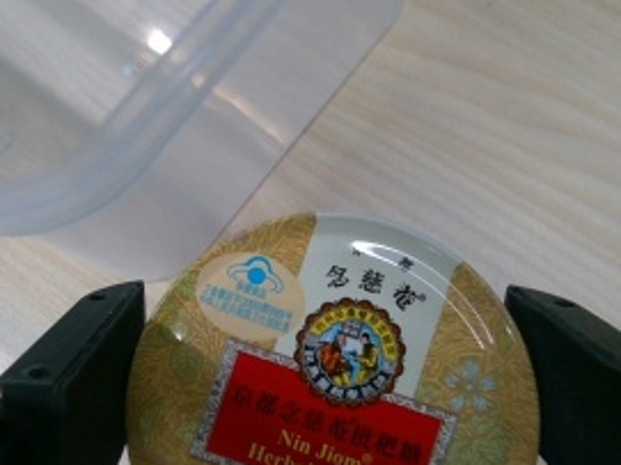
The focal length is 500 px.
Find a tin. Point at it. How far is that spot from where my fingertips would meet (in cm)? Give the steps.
Where the fingertips would meet: pixel (311, 303), depth ≈ 11.2 cm
Tin: pixel (333, 390), depth ≈ 7.1 cm
Ahead = object depth - fingertip depth = 7.1 - 11.2 = -4.1 cm
Right of the fingertips ≈ 0.0 cm
Down from the fingertips ≈ 1.0 cm
Total distance = √(ahead² + right² + down²) = √((-4.1)² + 0.0² + 1.0²) = 4.2 cm
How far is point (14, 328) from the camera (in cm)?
19.0
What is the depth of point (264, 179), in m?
0.196
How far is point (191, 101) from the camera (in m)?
0.203
